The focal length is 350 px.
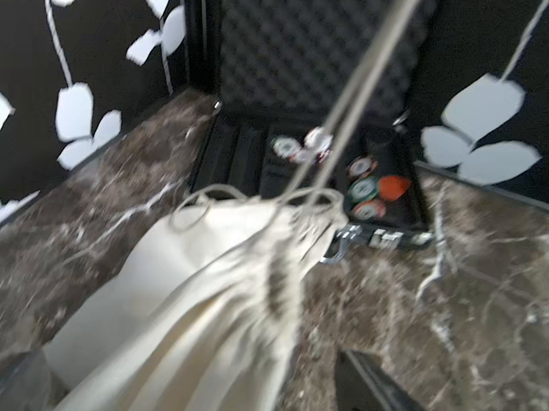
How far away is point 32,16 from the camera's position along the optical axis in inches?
15.04

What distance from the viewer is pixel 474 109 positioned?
1.909ft

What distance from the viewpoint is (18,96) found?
40.5 centimetres

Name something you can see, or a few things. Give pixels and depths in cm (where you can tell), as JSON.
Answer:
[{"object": "taut drawstring", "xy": [398, 4]}, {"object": "open black case", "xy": [318, 58], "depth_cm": 54.7}]

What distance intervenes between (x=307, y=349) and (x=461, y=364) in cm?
14.1

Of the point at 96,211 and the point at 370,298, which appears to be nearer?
the point at 370,298

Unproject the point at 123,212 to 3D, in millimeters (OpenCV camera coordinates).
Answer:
(-219, 10, 467)

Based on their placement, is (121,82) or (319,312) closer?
(319,312)

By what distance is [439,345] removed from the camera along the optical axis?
409mm

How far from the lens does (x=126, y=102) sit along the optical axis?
1.973 ft

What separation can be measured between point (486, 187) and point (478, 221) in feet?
0.48

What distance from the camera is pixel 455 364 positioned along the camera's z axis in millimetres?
399

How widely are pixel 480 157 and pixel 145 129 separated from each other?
0.55 meters

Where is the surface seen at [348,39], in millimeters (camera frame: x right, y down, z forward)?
(101, -228, 528)

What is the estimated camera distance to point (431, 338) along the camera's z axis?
413 millimetres

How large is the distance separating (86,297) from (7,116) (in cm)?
26.5

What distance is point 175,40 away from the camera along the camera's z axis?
65.6 cm

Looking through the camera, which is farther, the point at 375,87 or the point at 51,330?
the point at 375,87
